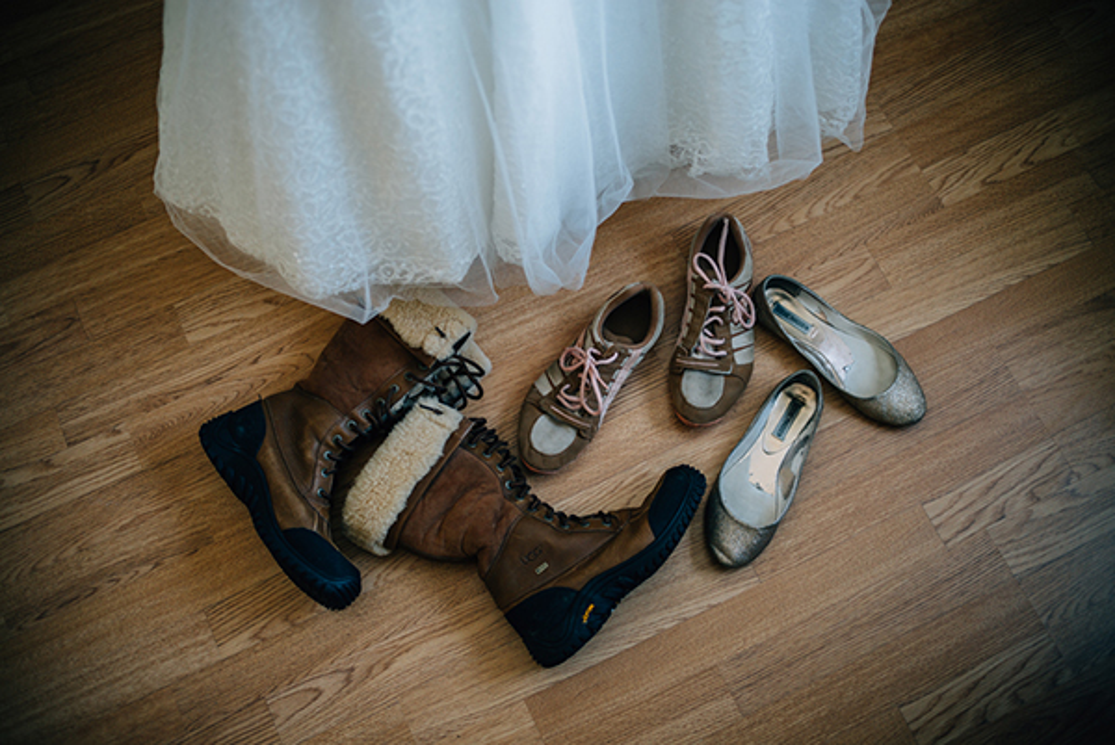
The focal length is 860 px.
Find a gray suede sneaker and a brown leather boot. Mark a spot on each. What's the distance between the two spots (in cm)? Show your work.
Gray suede sneaker: at (588, 378), depth ≈ 103.8 cm
Brown leather boot: at (511, 526), depth ≈ 98.8 cm
Offset in the image plane ≈ 19.2 cm
Depth offset = 103.8 - 98.8 = 5.0 cm
Straight-line distance = √(offset in the image plane² + depth offset²) = √(19.2² + 5.0²) = 19.8 cm
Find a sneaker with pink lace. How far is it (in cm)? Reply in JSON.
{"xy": [714, 326], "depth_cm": 106.6}
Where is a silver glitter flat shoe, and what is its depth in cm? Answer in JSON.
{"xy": [762, 472], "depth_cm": 104.4}
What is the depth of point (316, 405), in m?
1.004
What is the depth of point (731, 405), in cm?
105.9
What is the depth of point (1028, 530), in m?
1.044
